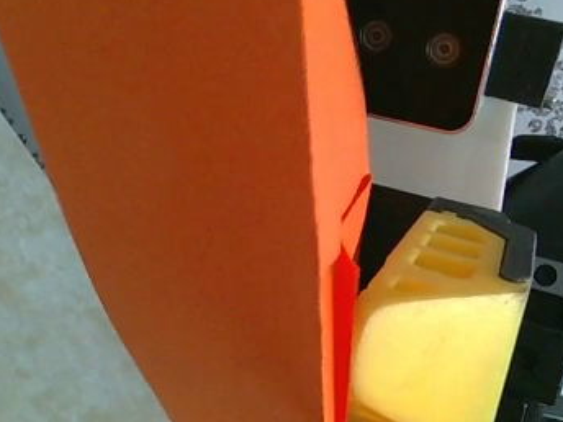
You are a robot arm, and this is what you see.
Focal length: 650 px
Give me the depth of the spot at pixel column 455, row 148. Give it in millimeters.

181 mm.

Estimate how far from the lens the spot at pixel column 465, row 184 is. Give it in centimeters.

Looks like 18.4 cm.

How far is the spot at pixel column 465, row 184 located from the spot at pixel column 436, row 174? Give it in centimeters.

About 0.9 cm apart.

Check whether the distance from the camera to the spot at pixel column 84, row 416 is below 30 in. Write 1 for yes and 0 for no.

1

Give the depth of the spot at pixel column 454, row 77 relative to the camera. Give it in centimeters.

That's 16.5 cm.

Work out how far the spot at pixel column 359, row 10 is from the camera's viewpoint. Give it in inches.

The camera is 6.7 in from the spot at pixel column 359, row 10.

